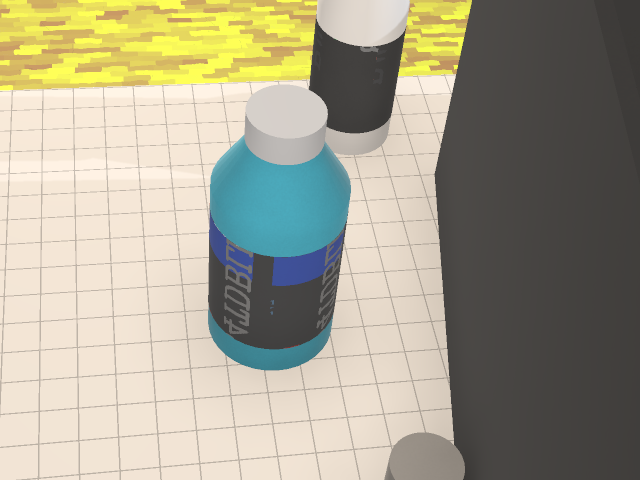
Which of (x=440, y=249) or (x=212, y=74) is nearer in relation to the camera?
(x=440, y=249)

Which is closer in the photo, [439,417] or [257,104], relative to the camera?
[257,104]

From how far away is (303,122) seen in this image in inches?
16.03

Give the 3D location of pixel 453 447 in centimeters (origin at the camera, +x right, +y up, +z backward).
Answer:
(5.0, -7.8, -42.4)

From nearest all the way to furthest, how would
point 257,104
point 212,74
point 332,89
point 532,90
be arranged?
point 532,90
point 257,104
point 332,89
point 212,74

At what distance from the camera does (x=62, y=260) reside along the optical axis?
51.3 cm

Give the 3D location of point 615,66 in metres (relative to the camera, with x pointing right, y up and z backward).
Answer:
(0.074, 0.043, -0.282)

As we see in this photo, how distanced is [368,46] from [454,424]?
18.0 centimetres

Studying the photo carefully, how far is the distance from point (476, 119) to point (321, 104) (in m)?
0.08

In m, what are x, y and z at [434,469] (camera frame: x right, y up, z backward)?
(0.042, -0.085, -0.416)

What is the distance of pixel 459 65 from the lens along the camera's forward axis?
1.699 ft

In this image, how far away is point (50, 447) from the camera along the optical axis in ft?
1.47

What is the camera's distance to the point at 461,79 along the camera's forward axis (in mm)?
509

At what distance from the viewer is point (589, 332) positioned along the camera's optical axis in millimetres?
284

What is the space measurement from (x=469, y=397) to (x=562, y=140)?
0.14 meters

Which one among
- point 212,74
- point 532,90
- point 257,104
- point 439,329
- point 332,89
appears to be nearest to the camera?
point 532,90

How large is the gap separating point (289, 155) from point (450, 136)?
144 millimetres

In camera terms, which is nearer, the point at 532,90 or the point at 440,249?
the point at 532,90

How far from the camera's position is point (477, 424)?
41.8 centimetres

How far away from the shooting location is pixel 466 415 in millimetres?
441

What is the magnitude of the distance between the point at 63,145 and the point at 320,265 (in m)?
0.19

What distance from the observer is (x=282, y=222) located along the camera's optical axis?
41.8 cm

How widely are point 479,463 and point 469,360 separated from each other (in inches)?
1.87
